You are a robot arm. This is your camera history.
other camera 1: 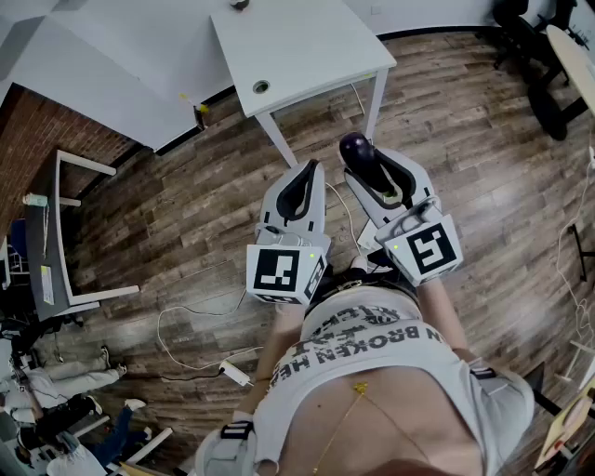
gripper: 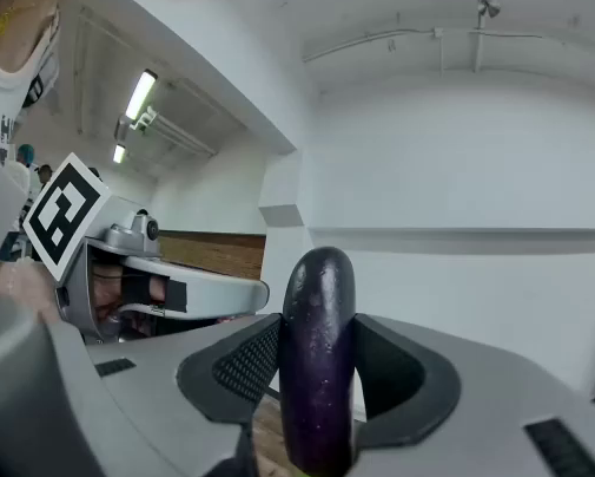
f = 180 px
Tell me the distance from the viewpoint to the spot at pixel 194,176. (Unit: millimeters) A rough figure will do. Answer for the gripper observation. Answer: 3367
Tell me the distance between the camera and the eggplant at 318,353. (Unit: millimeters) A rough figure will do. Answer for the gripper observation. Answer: 88
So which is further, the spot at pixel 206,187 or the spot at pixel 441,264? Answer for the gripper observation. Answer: spot at pixel 206,187
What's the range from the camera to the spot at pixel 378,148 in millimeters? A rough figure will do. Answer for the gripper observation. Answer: 1253
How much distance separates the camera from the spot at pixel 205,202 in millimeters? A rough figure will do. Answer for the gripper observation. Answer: 2752
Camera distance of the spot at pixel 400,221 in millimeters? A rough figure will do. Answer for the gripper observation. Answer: 1070
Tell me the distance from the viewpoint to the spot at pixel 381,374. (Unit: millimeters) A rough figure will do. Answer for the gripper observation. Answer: 69
